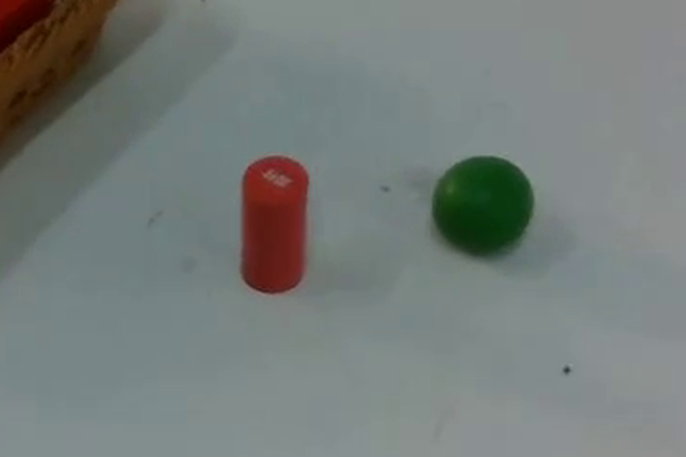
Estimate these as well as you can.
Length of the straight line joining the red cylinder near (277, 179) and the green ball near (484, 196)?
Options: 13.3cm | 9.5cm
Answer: 9.5cm
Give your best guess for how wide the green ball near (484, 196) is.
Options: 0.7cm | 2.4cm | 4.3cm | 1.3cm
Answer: 4.3cm
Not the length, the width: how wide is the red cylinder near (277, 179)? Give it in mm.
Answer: 27mm
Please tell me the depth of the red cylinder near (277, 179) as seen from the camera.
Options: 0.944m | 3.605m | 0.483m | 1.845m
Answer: 0.483m
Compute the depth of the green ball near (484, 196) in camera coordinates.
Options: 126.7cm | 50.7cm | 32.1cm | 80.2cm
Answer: 50.7cm
